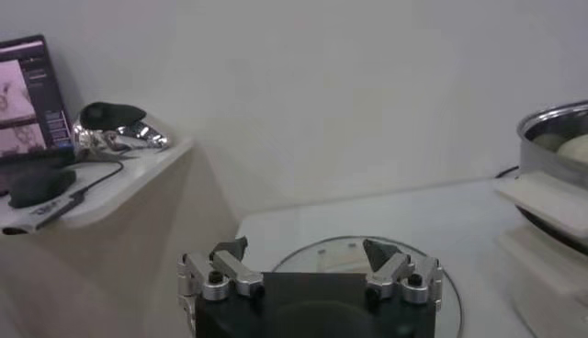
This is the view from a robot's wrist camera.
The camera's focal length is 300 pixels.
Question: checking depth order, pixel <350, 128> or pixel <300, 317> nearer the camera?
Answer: pixel <300, 317>

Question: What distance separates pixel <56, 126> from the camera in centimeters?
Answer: about 62.4 centimetres

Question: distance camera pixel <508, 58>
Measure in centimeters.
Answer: about 58.0 centimetres

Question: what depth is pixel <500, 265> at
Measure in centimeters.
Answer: about 43.6 centimetres

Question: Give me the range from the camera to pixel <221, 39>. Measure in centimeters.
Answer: about 58.9 centimetres

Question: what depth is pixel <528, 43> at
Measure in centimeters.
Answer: about 56.9 centimetres

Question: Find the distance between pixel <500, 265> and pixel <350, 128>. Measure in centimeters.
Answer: about 35.9 centimetres

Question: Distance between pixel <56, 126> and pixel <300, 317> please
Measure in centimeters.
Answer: about 72.2 centimetres

